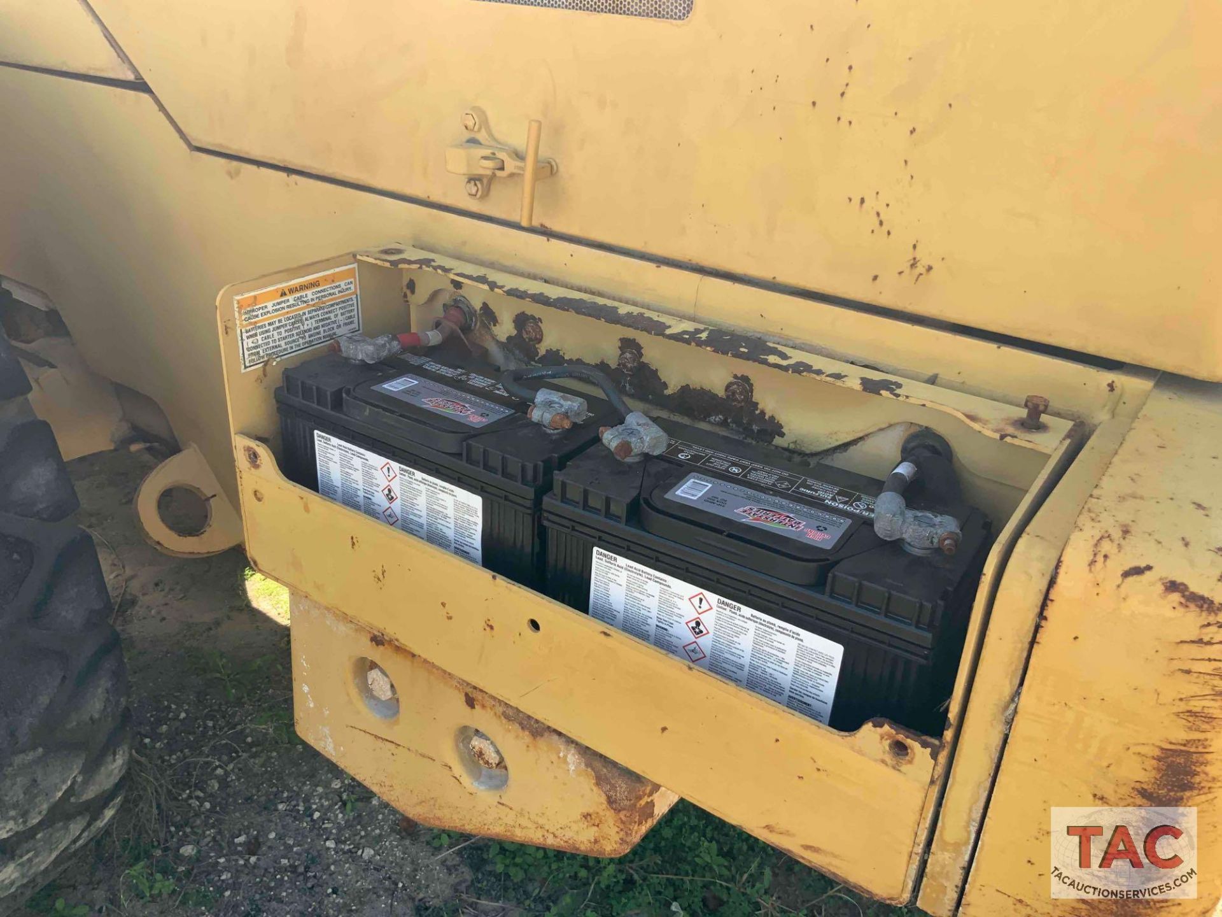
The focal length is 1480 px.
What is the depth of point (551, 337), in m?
1.289
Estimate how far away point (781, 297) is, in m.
1.129
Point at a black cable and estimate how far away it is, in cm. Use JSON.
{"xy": [562, 373], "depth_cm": 120.8}
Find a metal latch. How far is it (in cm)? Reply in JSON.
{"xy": [498, 160], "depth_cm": 122.1}
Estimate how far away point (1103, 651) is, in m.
0.865
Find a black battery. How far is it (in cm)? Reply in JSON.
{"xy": [767, 574], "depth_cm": 101.7}
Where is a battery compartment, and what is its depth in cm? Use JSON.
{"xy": [629, 668], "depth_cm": 106.2}
